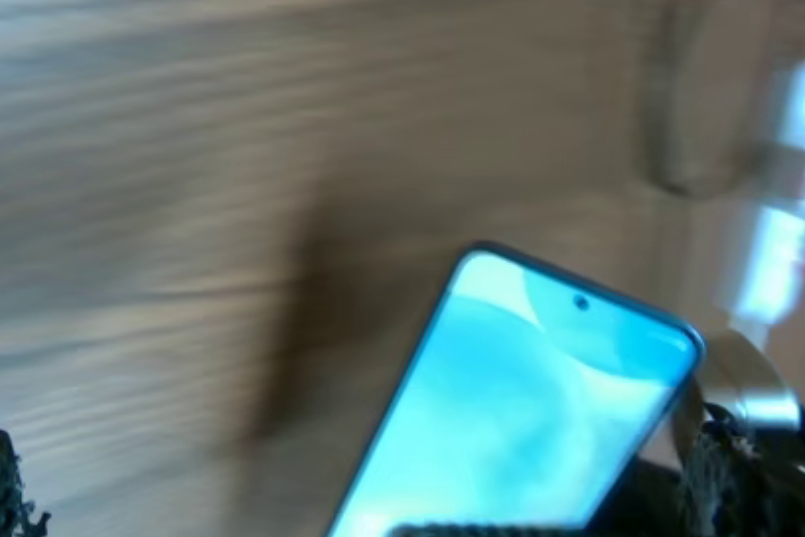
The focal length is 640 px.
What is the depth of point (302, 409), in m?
0.277
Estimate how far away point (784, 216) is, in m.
0.480
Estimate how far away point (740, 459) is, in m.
0.080
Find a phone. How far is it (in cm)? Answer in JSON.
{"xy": [551, 366], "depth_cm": 18.4}
